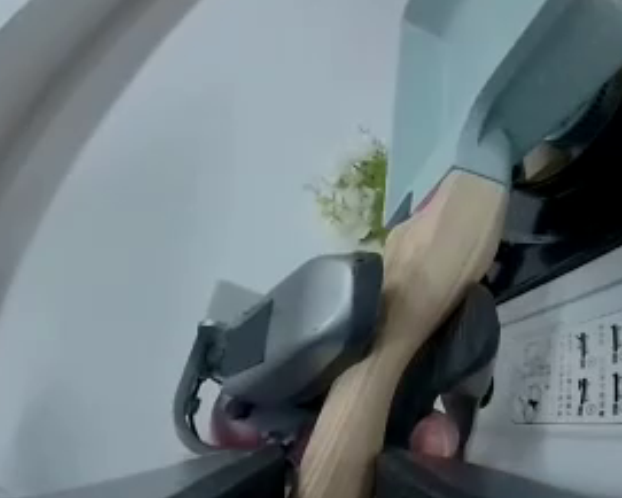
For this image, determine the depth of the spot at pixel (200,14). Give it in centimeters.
66.0 cm.

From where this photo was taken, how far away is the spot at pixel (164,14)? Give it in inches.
25.6 in.

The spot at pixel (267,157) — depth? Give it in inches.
21.0 in.

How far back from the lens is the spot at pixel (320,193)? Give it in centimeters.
51.9 cm.

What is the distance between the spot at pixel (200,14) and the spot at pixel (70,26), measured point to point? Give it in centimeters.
26.6 cm.

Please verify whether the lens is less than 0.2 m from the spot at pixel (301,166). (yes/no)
No.

